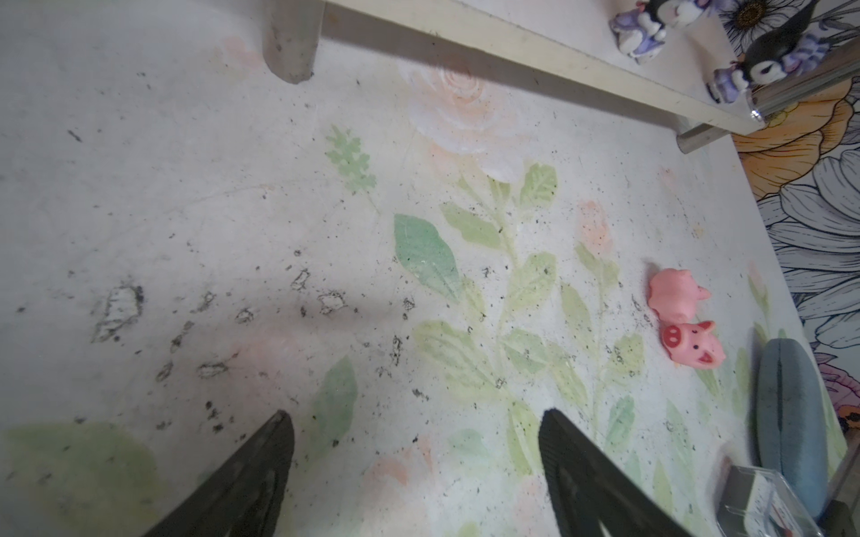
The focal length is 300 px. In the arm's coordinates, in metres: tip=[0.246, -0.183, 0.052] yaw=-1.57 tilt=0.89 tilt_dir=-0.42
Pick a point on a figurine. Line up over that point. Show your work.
Figurine: pixel (640, 25)
Where the gripper would land: (371, 415)
Gap right in the picture ~ 0.129 m
Gap up in the picture ~ 0.197 m
Picture right, in the arm's axes = (cos(yaw), sin(yaw)) = (cos(-1.57), sin(-1.57)) = (0.001, -1.000)
Picture up, in the arm's axes = (-sin(yaw), cos(yaw)) = (1.000, 0.001)
Move = gap right * picture right + gap up * picture up = 0.129 * (0.001, -1.000) + 0.197 * (1.000, 0.001) = (0.197, -0.129) m
Goal = tip + move = (0.246, -0.183) + (0.197, -0.129) = (0.443, -0.312) m
Distance to move = sqrt(0.197**2 + (-0.129)**2) = 0.235 m
Lined up before moving (within 0.02 m)? 0.235 >= 0.02, so no
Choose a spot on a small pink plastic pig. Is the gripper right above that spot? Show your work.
Small pink plastic pig: pixel (694, 347)
Where the gripper would land: (371, 415)
Gap right in the picture ~ 0.254 m
Gap up in the picture ~ 0.030 m
Picture right, in the arm's axes = (cos(yaw), sin(yaw)) = (cos(-1.57), sin(-1.57)) = (0.001, -1.000)
Picture up, in the arm's axes = (-sin(yaw), cos(yaw)) = (1.000, 0.001)
Move = gap right * picture right + gap up * picture up = 0.254 * (0.001, -1.000) + 0.030 * (1.000, 0.001) = (0.030, -0.254) m
Goal = tip + move = (0.246, -0.183) + (0.030, -0.254) = (0.276, -0.437) m
Distance to move = sqrt(0.030**2 + (-0.254)**2) = 0.256 m
Lined up (within 0.02 m)? 0.256 >= 0.02, so no
